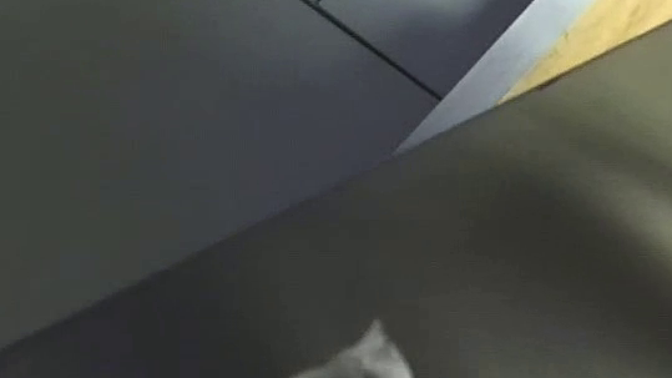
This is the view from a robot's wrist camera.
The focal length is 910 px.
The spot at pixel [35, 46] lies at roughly 25.1 inches from the camera.
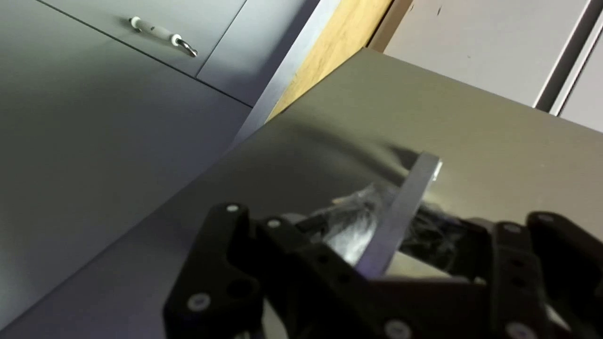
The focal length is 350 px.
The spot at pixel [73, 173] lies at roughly 20.2 inches from the camera.
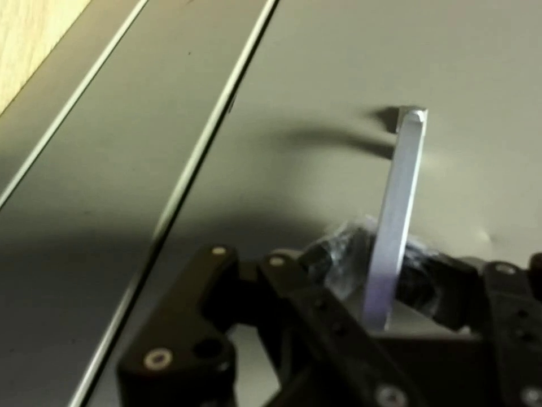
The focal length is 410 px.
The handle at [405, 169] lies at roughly 5.8 inches from the camera.
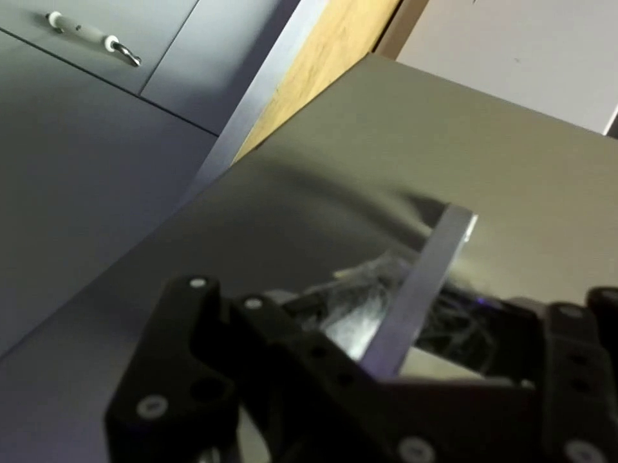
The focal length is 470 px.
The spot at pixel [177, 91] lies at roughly 19.7 inches from the camera.
